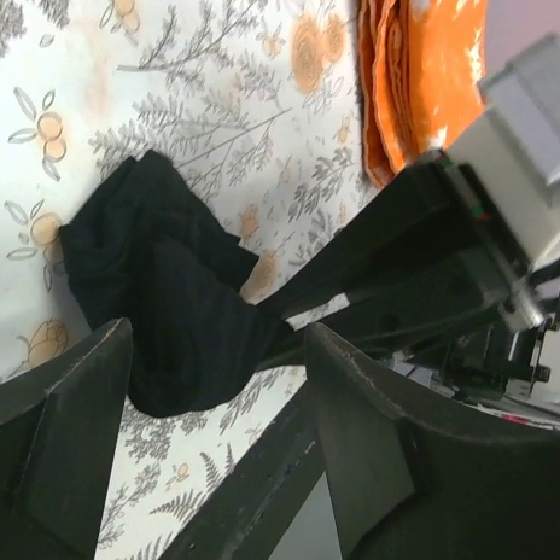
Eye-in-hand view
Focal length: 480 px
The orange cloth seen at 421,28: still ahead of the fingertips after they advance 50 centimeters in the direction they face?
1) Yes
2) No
2
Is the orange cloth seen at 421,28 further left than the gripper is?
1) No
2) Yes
1
